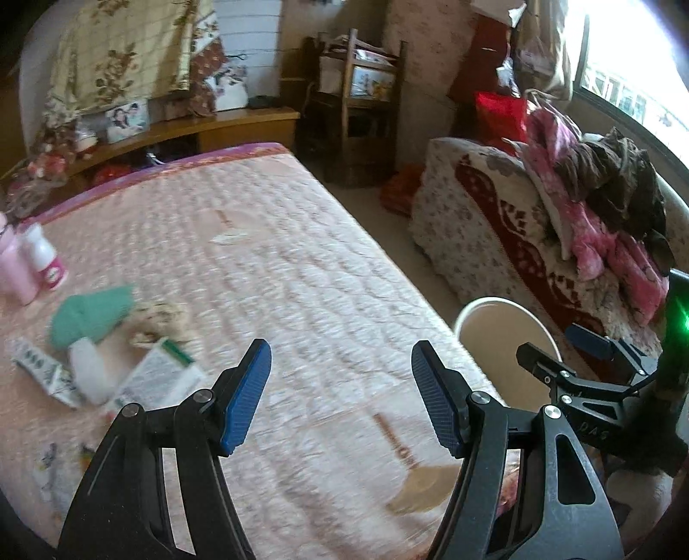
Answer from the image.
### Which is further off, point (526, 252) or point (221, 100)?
Point (221, 100)

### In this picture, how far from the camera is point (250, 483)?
Approx. 15.5 cm

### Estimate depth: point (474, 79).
Approx. 98.6 cm

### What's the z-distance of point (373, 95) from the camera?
Approx. 120.0 cm

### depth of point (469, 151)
Approx. 69.4 cm

